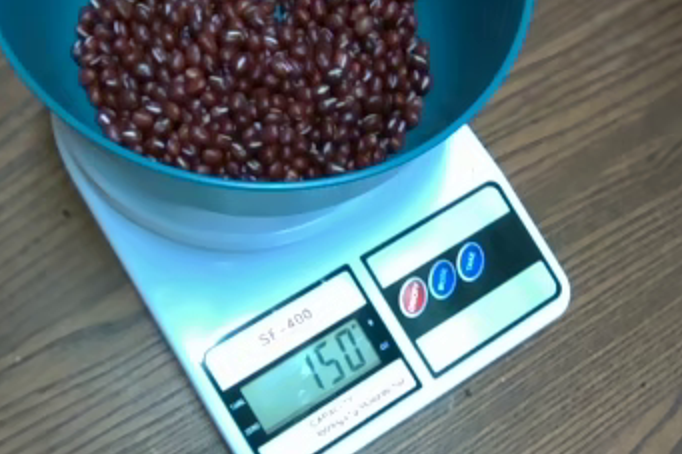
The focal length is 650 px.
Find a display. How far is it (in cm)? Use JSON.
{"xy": [335, 361], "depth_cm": 24.7}
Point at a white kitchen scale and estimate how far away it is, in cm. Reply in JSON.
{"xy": [335, 311], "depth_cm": 25.0}
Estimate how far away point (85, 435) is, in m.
0.248
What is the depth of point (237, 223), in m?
0.218
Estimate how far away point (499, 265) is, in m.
0.264
